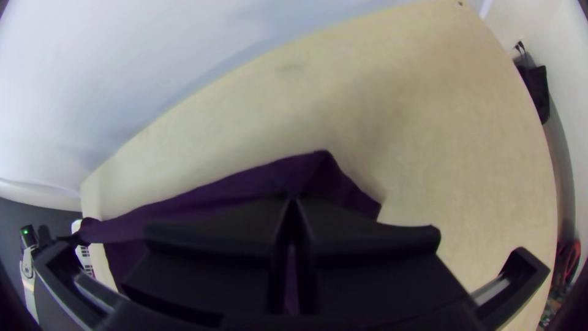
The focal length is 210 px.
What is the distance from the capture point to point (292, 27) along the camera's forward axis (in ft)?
1.082

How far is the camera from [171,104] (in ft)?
1.373

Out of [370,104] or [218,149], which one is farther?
[218,149]

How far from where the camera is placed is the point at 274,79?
25.6cm

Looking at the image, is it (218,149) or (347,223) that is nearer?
(347,223)

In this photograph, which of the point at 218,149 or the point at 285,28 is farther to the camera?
the point at 285,28

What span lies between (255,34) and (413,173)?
31.6 cm

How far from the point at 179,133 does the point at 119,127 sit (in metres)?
0.312

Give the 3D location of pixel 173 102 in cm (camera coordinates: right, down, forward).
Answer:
(-27.4, -8.6, 41.6)

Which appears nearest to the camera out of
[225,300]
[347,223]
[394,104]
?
[225,300]

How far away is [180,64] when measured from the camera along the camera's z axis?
0.328 meters

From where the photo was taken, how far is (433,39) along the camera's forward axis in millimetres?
199

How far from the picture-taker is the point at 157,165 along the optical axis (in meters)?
0.300

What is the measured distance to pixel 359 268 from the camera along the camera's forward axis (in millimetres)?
38

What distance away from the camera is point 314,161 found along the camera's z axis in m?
0.212

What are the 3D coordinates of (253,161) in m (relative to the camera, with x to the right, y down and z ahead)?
(-0.048, 0.024, 0.242)

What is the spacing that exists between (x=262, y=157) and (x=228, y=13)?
225 millimetres

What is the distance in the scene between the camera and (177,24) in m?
0.251

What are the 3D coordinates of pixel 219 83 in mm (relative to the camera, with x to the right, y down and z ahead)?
(-110, -83, 287)

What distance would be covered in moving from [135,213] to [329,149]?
14.25 inches

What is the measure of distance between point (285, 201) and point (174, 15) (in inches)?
12.28

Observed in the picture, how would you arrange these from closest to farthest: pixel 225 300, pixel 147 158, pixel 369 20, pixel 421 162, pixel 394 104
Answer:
pixel 225 300, pixel 421 162, pixel 394 104, pixel 369 20, pixel 147 158

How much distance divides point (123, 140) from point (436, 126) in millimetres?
717
